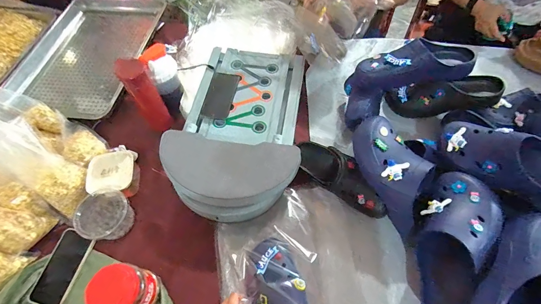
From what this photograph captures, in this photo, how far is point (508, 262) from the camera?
468 millimetres

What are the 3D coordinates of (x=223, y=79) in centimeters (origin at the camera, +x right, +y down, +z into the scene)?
(-13.5, -20.5, 80.9)

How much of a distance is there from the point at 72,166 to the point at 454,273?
84.4cm

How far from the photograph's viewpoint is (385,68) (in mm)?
689

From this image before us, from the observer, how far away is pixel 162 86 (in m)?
0.73

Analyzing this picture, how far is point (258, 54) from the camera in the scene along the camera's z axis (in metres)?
0.87

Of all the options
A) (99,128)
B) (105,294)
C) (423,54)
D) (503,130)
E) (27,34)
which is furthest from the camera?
(27,34)

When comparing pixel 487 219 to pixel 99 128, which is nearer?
pixel 487 219

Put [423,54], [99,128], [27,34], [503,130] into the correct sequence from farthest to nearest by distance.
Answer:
[27,34] > [99,128] > [423,54] > [503,130]

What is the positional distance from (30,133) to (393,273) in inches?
33.94

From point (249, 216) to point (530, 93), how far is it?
776mm

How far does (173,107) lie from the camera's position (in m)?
0.79

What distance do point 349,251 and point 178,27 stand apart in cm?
105.8

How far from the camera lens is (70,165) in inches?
26.83

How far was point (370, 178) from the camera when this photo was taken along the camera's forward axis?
60.4 centimetres

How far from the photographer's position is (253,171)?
0.63 metres

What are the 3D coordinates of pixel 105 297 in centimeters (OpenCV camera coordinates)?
(-28.5, 25.2, 49.2)

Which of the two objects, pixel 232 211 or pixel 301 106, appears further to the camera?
pixel 301 106

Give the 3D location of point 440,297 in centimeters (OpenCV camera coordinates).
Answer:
(31.3, 26.7, 52.4)

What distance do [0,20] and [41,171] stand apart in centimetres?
70.7

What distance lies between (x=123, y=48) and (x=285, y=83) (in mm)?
588

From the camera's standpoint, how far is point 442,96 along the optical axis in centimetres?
74.3

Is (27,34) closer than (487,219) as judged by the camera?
No
